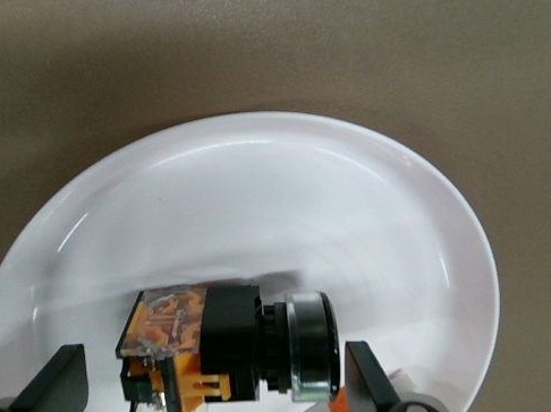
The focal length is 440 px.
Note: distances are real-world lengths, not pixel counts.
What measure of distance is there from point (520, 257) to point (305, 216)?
99 mm

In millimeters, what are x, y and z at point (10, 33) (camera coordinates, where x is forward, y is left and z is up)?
(119, 76, 50)

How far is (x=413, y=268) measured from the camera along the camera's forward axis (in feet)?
0.575

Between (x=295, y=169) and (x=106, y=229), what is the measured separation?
0.217 ft

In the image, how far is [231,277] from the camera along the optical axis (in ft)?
0.530

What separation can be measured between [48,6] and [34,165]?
4.9 centimetres

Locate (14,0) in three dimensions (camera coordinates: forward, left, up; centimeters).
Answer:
(11.6, 7.4, 5.8)

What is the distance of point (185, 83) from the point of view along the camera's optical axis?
0.135 meters

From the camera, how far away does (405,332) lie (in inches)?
7.38

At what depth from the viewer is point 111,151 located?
0.454ft

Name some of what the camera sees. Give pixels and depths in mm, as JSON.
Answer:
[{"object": "white plate", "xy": [253, 202], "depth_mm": 151}, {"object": "orange switch", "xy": [218, 349], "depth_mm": 131}]

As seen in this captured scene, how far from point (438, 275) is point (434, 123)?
60 mm

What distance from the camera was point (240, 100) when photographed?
0.142 metres

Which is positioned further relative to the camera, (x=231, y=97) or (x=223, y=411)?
(x=223, y=411)

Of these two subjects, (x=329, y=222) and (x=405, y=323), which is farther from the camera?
(x=405, y=323)

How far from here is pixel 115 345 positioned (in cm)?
16.1

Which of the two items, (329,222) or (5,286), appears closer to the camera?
(5,286)

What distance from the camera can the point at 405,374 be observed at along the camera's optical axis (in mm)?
194
